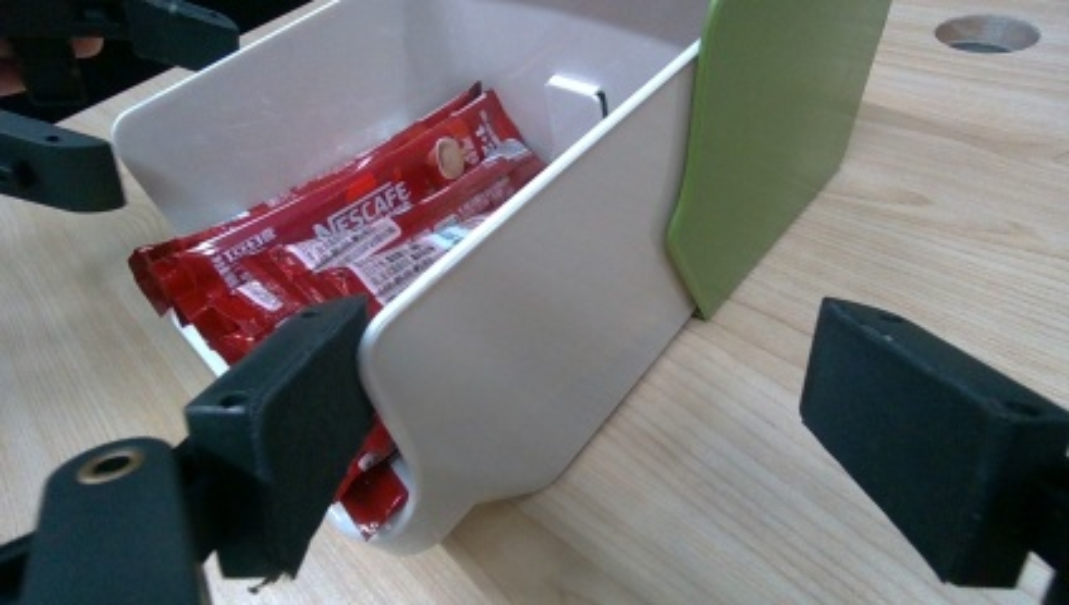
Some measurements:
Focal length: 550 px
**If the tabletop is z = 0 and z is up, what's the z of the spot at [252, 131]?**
3.6in

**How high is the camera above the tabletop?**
6.9in

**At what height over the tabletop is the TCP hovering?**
3.4in

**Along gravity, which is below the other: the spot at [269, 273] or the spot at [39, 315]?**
the spot at [39, 315]

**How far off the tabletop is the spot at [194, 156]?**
3.7in

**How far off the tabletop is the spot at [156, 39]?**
4.3in

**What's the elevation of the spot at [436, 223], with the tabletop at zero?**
2.0in

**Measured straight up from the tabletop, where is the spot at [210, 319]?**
2.6in

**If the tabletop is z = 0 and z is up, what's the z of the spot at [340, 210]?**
2.6in

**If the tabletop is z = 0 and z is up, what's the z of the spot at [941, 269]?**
0.0in

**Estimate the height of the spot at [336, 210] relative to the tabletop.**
2.7in

